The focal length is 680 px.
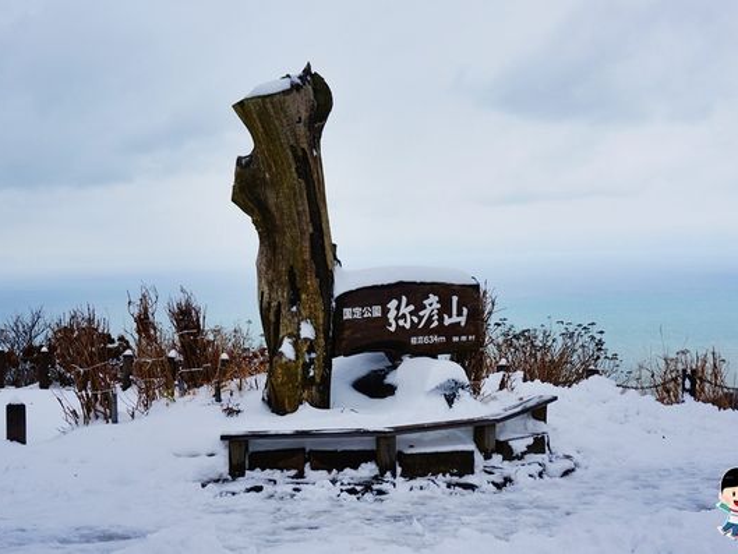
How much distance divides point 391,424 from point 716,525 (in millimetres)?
3019

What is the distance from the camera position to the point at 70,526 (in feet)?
17.6

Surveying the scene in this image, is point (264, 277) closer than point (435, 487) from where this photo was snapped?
No

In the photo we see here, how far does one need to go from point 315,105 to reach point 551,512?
5072 millimetres

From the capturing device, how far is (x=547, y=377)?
1295 cm

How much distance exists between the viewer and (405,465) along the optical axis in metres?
6.69

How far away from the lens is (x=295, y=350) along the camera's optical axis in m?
7.55

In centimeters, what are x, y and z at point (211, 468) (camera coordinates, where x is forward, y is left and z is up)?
(667, 155, -188)

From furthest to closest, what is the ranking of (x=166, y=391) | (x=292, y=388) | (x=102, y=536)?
(x=166, y=391) > (x=292, y=388) > (x=102, y=536)

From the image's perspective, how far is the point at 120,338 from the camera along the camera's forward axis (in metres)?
14.1

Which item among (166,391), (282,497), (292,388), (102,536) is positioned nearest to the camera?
(102,536)

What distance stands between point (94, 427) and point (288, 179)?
364cm

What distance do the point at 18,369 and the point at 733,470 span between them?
20.4 metres

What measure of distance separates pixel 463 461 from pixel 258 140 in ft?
13.6

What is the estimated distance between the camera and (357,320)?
7.88m

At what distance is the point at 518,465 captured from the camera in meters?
7.10

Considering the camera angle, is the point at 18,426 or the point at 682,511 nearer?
the point at 682,511

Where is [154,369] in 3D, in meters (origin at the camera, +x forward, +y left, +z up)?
(9.56, 3.03, -1.30)

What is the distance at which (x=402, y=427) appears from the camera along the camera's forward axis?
665 centimetres

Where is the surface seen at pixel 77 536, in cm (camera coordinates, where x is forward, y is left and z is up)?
(515, 222, -197)

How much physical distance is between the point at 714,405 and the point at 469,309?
580 cm

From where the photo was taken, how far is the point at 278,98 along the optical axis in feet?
24.6

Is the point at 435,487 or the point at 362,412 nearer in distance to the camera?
the point at 435,487
